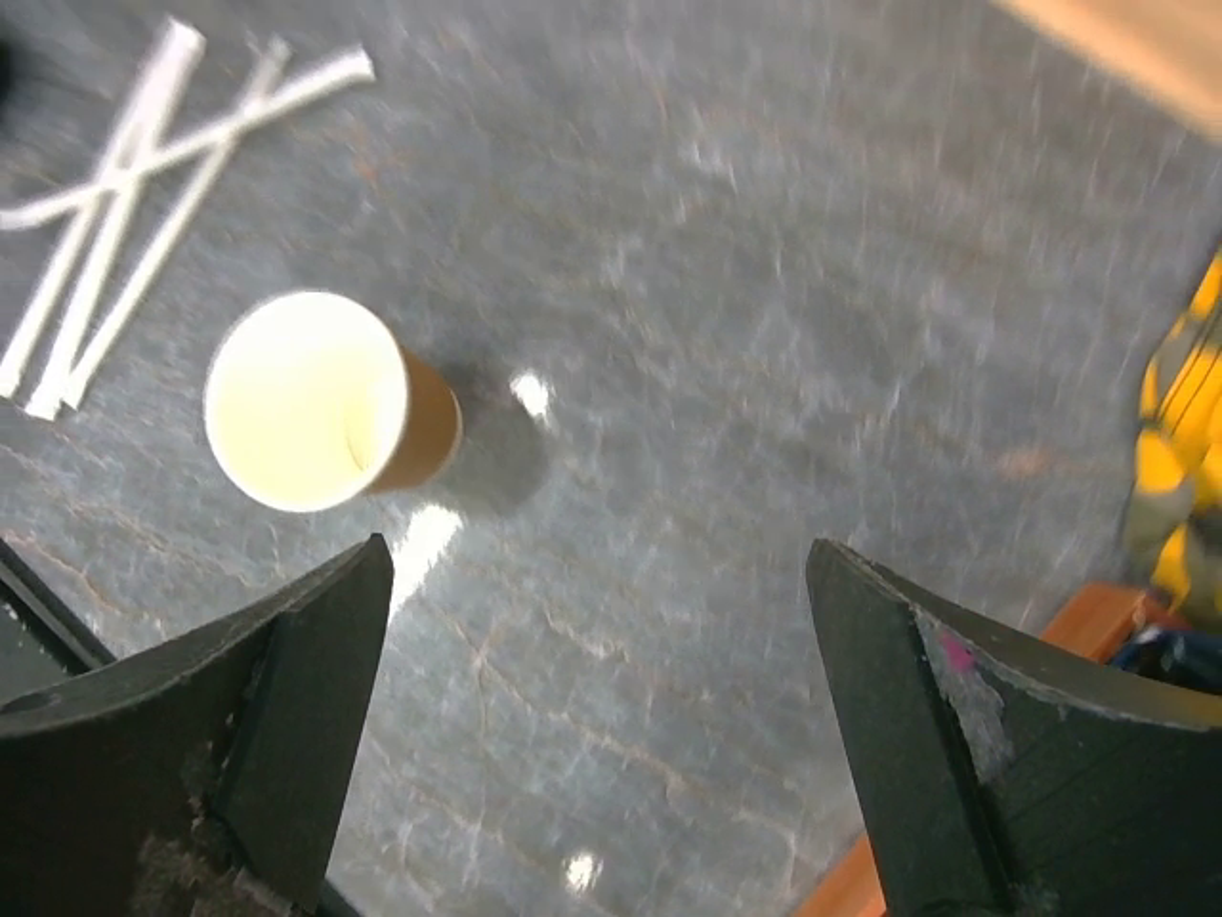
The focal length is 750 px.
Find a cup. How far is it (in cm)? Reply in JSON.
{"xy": [325, 415], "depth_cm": 36.0}
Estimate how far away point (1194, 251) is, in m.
0.33
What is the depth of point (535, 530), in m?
0.37
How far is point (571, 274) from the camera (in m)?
0.38
